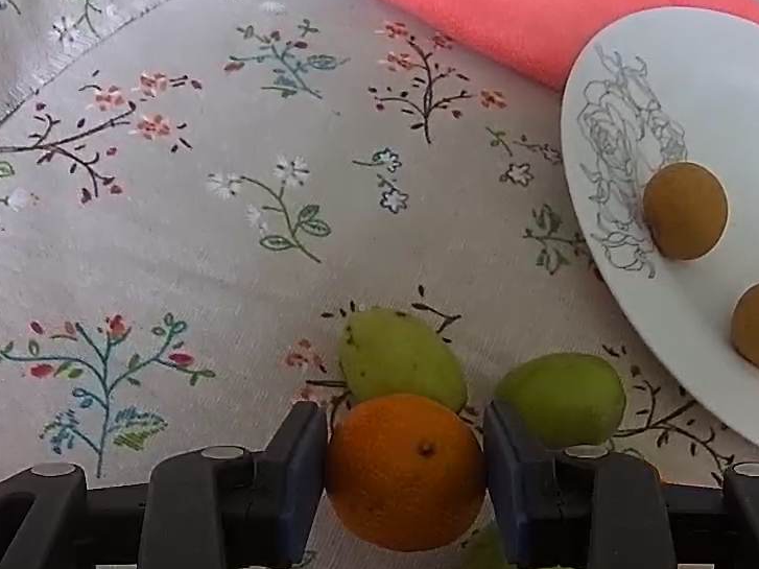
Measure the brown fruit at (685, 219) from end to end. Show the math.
Actual size: about 3.1 cm
Opposite edges: (685, 162), (685, 259)
Apparent size = 259 - 162 = 97 px
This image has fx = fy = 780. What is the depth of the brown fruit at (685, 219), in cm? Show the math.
Depth = focal length * actual size / apparent size = 780 * 3.1 / 97 = 24.9 cm
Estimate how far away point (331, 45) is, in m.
0.277
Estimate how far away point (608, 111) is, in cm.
26.6
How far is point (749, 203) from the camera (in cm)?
27.7
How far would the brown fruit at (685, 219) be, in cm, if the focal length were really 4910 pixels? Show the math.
Depth = focal length * actual size / apparent size = 4910 * 3.1 / 97 = 156.9 cm
